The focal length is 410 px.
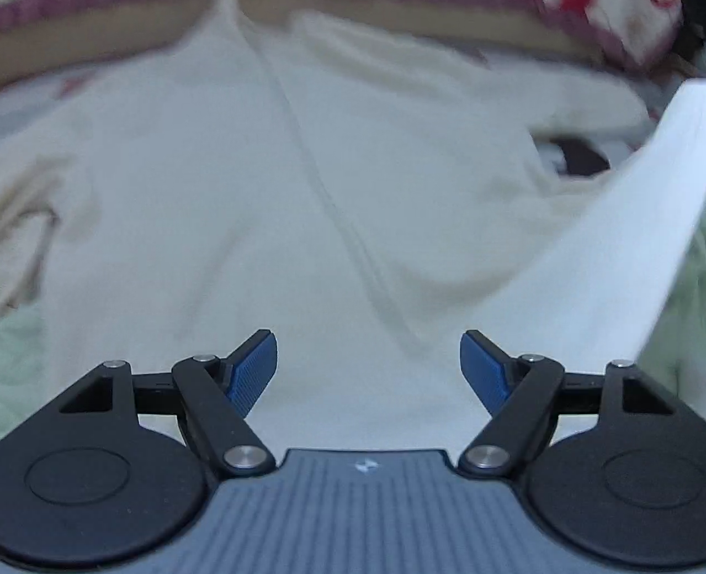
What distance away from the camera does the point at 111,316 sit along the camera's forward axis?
234mm

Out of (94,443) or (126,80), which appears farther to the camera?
(126,80)

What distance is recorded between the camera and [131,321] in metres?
0.234

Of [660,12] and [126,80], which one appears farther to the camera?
[660,12]

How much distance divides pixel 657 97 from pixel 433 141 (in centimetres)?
76.8

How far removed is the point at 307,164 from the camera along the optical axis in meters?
0.359

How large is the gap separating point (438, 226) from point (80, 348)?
278 mm

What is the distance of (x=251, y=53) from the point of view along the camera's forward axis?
45.6 cm

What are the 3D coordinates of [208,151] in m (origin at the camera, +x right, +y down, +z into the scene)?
(-0.135, -0.123, 0.354)

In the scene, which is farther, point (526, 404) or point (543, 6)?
point (543, 6)

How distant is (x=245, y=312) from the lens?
0.252 meters

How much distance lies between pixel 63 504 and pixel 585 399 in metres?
0.108

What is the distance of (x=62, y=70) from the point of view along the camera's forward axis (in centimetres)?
45.6

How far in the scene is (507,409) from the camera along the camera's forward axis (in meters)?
0.077

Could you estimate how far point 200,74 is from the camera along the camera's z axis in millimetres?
427

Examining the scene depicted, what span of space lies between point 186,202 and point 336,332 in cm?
16.6

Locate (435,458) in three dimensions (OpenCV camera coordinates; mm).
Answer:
(13, 29, 64)

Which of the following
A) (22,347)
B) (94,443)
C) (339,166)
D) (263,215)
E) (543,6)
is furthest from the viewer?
(543,6)

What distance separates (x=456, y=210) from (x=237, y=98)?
0.267 meters

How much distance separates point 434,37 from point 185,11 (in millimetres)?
416

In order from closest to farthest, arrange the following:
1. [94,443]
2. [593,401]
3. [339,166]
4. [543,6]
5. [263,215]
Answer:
[94,443], [593,401], [263,215], [339,166], [543,6]

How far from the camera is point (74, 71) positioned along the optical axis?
0.455 m

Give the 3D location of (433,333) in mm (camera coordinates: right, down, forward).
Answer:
(51, 30, 263)
